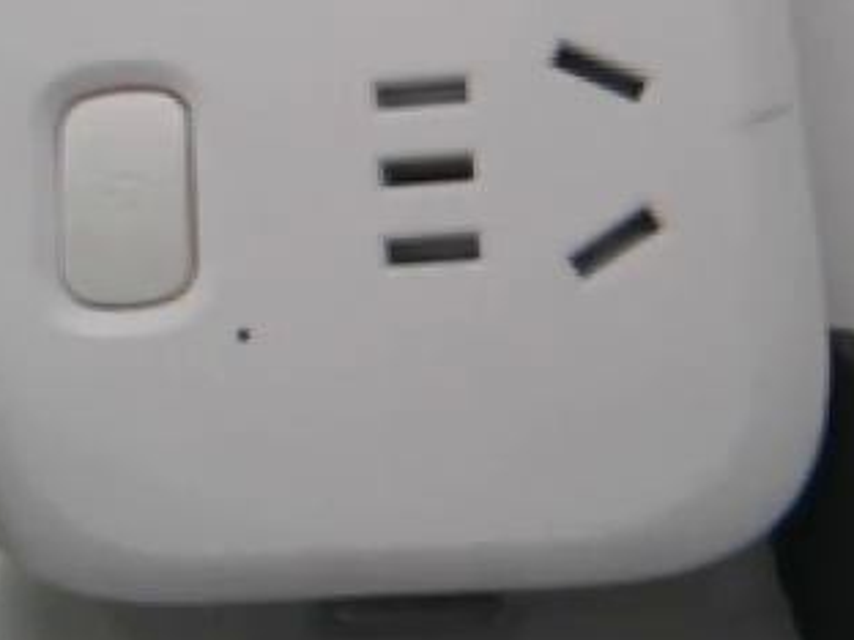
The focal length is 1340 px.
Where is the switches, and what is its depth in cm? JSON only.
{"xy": [124, 195], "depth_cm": 10.6}
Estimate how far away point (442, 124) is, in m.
0.104
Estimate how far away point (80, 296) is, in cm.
10.5
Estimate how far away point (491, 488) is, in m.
0.099
